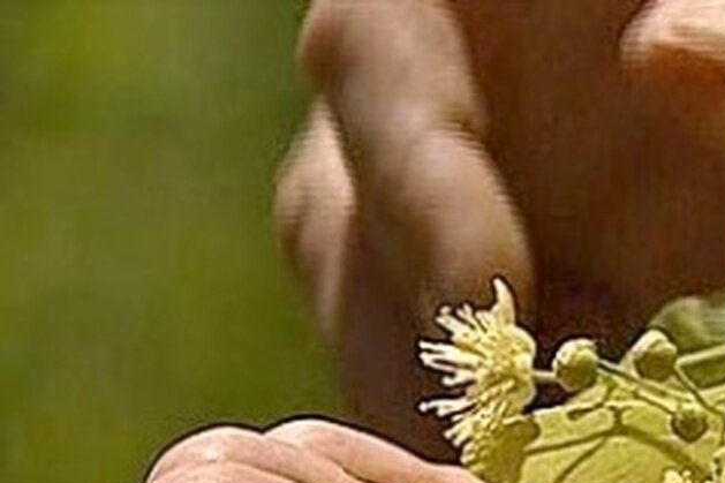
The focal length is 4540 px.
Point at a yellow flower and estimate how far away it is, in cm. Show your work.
Position in the image: (480, 374)
Endpoints: (471, 467), (497, 280)
Span in the image = √((497 − 471)² + (467 − 280)²) = 189 px
Physical span ≈ 2.0 cm
Distance from the camera = focal length × physical span ÷ span in the image = 4540 × 2.0 ÷ 189 = 48.0 cm
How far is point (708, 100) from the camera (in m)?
0.524
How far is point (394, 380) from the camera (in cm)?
56.0
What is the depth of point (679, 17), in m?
0.520
